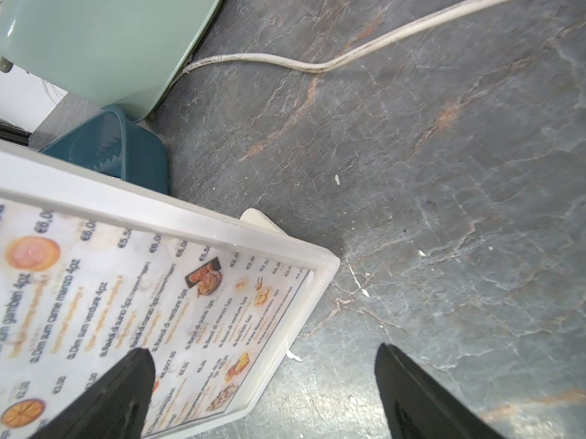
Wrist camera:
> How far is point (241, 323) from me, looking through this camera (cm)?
16.5 cm, roughly.
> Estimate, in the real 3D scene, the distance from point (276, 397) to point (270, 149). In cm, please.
Roughly 22.1 cm in a straight line.
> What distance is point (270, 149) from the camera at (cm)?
That's 25.2 cm.
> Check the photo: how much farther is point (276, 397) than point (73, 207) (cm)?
by 14.3 cm
